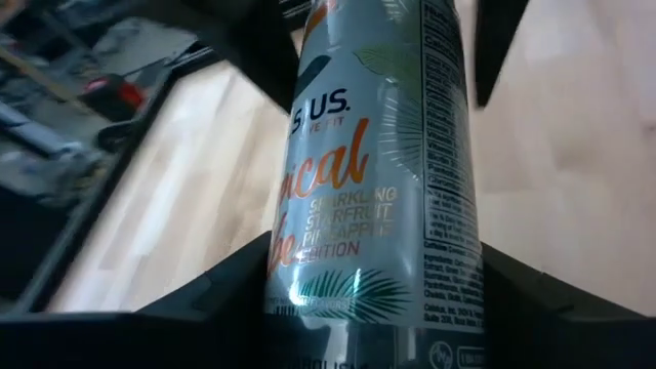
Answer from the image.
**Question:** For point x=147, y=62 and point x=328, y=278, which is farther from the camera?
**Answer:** Point x=147, y=62.

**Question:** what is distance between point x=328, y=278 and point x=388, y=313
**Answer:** 1.4 cm.

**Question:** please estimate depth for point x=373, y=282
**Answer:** 6.6 cm.

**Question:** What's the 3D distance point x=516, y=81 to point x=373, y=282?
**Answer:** 24.4 cm.

